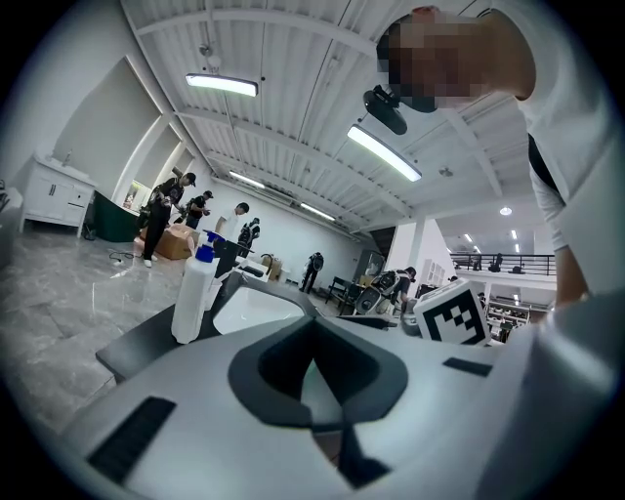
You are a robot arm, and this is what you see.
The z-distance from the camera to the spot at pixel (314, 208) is 4.42 metres.
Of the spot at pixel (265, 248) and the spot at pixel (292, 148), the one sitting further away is the spot at pixel (265, 248).
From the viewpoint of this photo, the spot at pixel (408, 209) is 2.94 metres away.
